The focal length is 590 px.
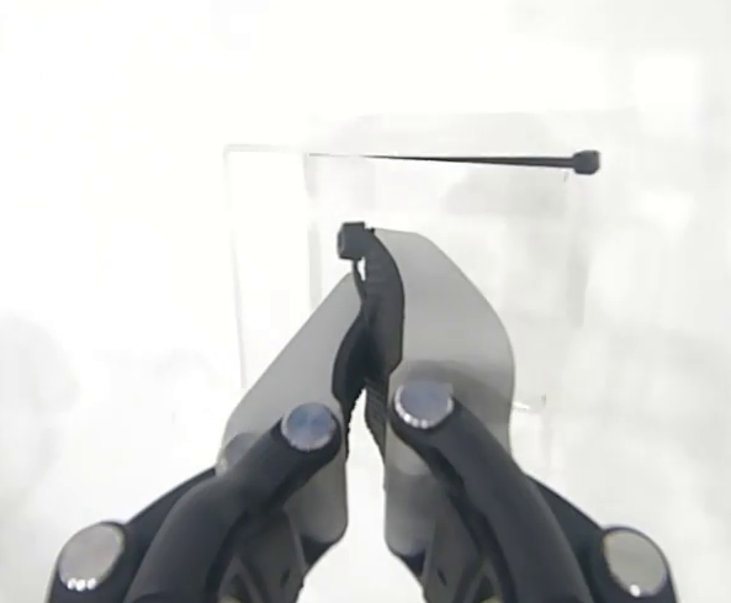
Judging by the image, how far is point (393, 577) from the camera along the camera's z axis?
230mm

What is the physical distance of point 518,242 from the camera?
17.0 cm

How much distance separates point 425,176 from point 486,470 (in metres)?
0.116

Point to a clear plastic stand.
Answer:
[268,273]

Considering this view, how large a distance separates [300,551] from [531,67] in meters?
0.136

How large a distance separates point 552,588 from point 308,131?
0.155m

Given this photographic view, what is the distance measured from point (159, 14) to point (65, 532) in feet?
0.880

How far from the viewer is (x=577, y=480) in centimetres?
18.8

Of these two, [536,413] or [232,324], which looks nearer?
[536,413]

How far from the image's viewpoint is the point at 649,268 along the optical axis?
0.521ft

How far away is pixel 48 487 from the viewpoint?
0.300 metres

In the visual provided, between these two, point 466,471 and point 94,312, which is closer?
point 466,471

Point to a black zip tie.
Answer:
(351, 241)

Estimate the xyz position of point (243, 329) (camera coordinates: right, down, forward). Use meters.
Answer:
(-0.045, 0.010, 0.220)

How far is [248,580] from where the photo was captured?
0.075 m

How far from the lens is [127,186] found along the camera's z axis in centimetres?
21.9

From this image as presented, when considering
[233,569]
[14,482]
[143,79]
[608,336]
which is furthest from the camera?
[14,482]

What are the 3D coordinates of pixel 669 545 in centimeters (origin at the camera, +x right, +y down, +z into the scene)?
(10.2, 8.0, 18.3)

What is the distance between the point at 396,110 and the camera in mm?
171
